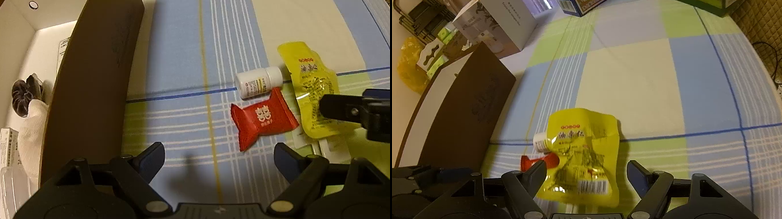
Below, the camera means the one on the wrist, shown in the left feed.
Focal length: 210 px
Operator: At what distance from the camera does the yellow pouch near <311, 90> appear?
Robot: 18.8 cm
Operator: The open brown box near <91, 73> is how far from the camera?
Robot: 15.0 cm
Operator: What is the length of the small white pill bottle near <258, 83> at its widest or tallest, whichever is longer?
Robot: 5.0 cm
